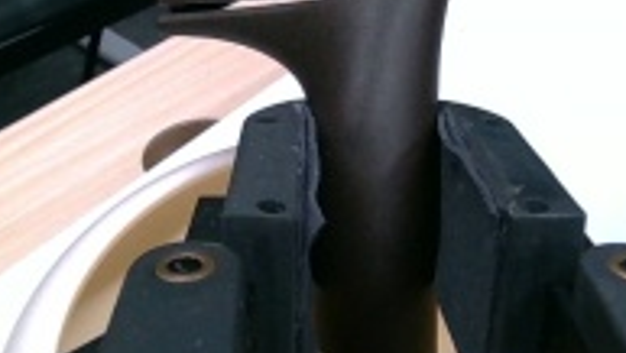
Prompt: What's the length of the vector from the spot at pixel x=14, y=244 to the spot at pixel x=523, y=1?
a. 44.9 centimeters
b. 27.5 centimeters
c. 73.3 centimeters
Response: b

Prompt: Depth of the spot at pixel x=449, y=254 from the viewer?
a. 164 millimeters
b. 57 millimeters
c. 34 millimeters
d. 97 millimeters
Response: d

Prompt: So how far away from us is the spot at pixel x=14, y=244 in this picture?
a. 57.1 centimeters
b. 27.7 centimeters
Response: b

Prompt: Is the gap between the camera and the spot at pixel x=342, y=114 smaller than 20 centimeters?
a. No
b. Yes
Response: b

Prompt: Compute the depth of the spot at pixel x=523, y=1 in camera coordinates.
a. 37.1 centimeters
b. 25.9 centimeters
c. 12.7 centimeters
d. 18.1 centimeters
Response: a

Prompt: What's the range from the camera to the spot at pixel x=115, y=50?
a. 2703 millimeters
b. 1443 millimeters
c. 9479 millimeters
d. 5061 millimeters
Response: b

